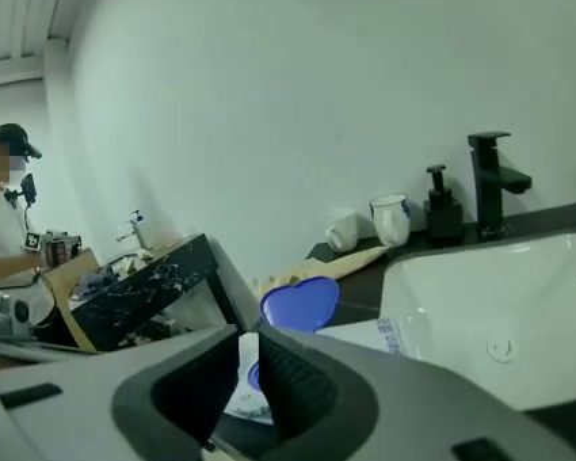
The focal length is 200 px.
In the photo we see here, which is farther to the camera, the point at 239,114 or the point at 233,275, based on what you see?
the point at 233,275

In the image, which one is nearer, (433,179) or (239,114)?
(433,179)

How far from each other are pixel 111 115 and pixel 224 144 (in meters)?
0.804

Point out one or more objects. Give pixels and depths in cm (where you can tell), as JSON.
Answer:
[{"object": "lid", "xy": [300, 303], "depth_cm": 27.2}, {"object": "black faucet", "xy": [492, 176]}]

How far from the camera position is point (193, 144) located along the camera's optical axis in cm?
59.6

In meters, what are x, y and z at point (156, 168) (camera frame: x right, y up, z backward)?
(-0.536, 0.261, -0.715)

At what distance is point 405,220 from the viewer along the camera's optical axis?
39.1 centimetres

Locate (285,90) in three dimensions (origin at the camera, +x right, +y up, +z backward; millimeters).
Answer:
(4, 329, -429)

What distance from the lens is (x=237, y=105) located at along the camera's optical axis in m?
0.488

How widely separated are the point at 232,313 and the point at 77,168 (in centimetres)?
154.0

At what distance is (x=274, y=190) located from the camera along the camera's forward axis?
0.547m

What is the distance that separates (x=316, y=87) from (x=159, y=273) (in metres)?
0.655

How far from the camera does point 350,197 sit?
473 mm

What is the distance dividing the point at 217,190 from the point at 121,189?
0.768 m

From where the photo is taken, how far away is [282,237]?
0.595 meters

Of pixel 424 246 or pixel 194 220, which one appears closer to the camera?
pixel 424 246

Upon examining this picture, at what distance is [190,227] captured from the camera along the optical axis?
747mm

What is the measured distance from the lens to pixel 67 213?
3.173 ft
